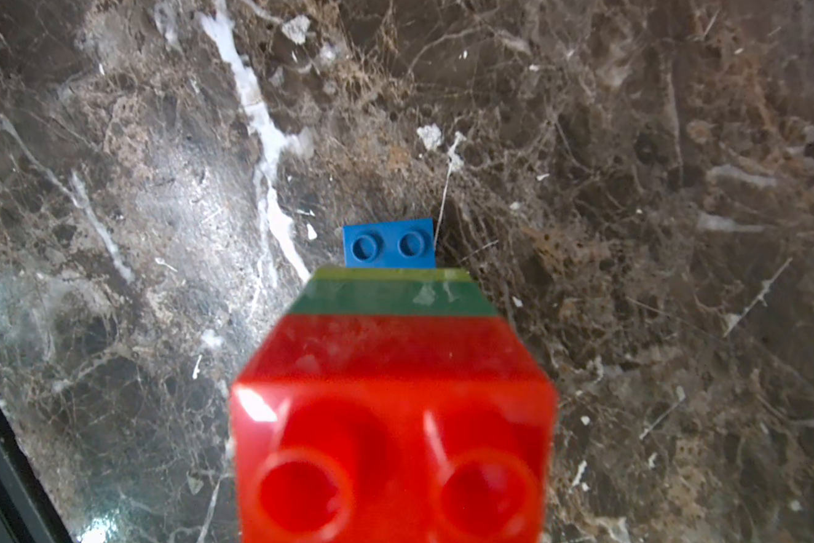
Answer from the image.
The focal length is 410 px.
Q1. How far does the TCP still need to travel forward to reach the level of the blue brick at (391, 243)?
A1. 6.5 cm

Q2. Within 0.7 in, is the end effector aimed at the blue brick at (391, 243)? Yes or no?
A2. no

